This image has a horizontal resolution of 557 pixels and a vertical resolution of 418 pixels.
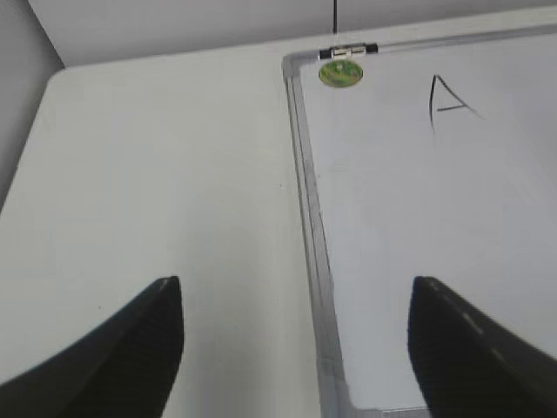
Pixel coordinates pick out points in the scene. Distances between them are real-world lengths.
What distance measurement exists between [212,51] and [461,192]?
15.08 inches

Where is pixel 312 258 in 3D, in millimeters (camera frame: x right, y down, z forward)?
(31, 58, 393)

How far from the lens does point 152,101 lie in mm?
551

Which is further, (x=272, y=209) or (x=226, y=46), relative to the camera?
(x=226, y=46)

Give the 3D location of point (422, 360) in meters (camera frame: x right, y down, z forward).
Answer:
(0.036, 0.042, 0.109)

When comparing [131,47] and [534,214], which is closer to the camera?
[534,214]

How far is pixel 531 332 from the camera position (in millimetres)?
337

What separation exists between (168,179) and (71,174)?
0.374 ft

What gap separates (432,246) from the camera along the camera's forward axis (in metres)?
0.388

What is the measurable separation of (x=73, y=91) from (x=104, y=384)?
584mm

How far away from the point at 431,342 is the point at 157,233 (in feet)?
1.182

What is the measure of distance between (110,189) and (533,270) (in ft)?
1.369

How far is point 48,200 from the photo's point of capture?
467 mm

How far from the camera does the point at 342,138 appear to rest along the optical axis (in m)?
0.477

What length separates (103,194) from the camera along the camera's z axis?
465 mm

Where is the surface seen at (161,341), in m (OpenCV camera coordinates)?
(-0.029, 0.036, 0.105)

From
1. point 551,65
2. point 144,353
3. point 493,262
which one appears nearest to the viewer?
point 144,353

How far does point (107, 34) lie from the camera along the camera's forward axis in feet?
2.010

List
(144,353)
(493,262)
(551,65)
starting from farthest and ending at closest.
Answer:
(551,65) > (493,262) > (144,353)

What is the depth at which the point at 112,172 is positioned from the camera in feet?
1.584

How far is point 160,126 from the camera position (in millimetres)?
522

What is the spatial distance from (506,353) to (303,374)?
28.1 centimetres

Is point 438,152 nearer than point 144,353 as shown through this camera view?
No
